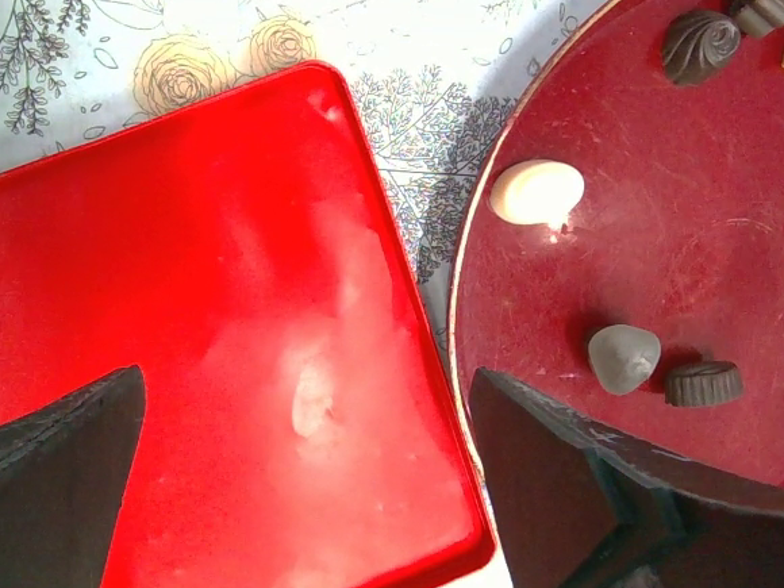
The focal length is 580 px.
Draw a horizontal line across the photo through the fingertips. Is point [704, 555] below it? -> Yes.
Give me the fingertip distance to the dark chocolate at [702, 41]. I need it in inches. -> Around 8.7 in, I'd say.
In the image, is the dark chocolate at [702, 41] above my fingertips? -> Yes.
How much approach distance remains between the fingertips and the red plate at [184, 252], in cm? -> 9.1 cm forward.
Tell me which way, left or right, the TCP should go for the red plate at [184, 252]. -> left
